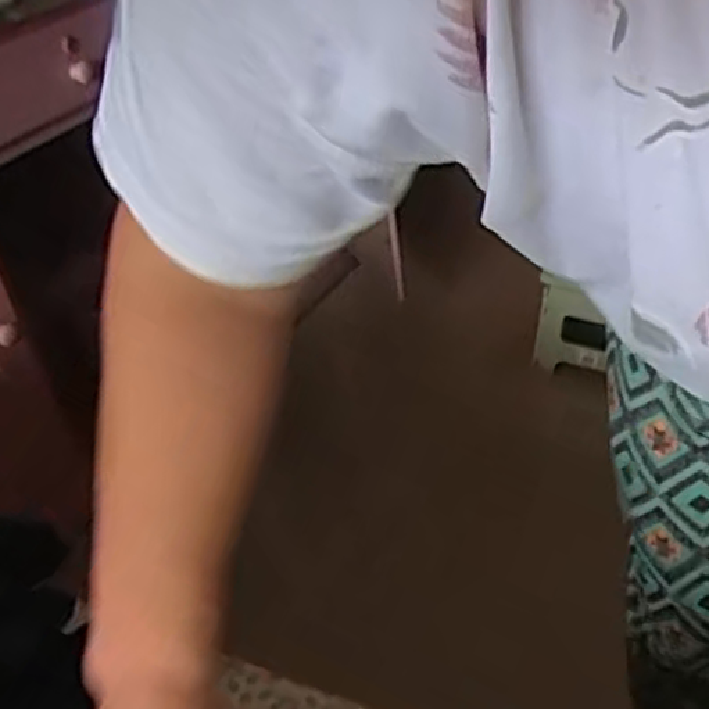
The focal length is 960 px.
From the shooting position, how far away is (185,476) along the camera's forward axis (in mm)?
432

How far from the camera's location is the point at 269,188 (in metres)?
0.335

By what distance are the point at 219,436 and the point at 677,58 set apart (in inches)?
10.93

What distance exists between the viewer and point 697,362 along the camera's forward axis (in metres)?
0.336

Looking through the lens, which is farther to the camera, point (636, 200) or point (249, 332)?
point (249, 332)

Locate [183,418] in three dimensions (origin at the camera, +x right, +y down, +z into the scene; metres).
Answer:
(-0.076, 0.029, 0.436)

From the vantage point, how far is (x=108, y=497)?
416mm

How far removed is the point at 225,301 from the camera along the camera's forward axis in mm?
450

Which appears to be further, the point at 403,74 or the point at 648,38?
the point at 403,74

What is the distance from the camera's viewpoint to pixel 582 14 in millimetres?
248

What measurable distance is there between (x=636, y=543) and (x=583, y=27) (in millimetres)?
544

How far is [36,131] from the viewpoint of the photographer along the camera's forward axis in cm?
134.6

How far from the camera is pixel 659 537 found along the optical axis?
0.686 metres

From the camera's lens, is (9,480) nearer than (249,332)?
No

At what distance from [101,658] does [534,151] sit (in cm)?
27.9

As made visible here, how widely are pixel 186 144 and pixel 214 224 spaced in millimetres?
34

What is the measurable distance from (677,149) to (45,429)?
148.3 centimetres

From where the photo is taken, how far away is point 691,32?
0.226 m

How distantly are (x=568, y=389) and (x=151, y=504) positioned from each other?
1348 millimetres

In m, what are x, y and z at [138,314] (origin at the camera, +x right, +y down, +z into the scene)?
(-0.095, -0.018, 0.433)

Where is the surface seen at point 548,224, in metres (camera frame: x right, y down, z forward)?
(0.069, -0.046, 0.336)

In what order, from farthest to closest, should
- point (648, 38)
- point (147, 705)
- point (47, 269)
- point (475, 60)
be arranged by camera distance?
1. point (47, 269)
2. point (147, 705)
3. point (475, 60)
4. point (648, 38)

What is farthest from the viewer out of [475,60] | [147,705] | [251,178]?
[147,705]
